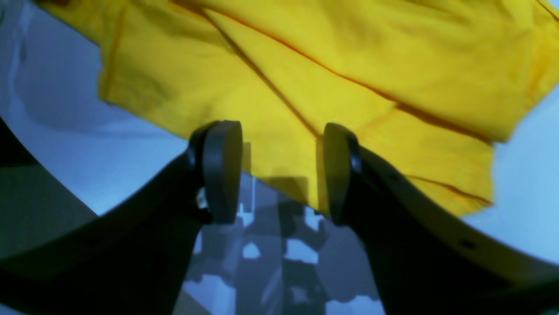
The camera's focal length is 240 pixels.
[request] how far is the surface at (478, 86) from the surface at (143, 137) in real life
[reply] about 9.1 in
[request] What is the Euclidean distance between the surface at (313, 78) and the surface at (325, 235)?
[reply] about 4.1 in
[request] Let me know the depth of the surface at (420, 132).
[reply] about 5.5 in
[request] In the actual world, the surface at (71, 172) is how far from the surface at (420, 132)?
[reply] about 11.3 in
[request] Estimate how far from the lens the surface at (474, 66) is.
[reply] about 5.1 in
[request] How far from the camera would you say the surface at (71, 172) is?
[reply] about 8.6 in
